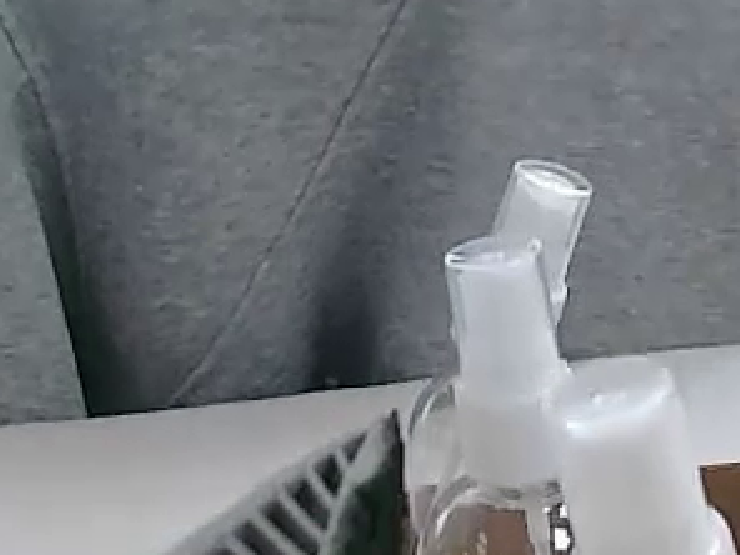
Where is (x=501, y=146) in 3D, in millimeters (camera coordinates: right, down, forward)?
(54, -54, 457)

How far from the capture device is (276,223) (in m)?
0.468

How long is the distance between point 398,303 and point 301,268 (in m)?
0.044

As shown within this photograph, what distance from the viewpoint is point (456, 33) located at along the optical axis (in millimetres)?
440

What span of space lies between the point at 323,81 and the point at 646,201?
14.5cm

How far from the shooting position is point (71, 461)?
44.2 cm

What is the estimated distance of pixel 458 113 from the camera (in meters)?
0.452

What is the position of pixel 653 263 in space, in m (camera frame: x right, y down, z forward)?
(0.123, -0.006, 0.479)

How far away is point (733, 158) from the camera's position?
465 millimetres

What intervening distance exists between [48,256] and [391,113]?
0.495 ft

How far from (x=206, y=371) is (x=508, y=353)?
280 mm

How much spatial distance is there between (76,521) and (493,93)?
0.723 ft

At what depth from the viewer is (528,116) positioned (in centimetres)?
45.3

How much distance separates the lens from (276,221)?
46.8 centimetres

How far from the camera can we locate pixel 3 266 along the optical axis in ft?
1.532

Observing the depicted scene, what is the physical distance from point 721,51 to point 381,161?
0.484 ft

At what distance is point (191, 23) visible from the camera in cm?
43.8

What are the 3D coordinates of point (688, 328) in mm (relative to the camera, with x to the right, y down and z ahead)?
(141, 23, 489)
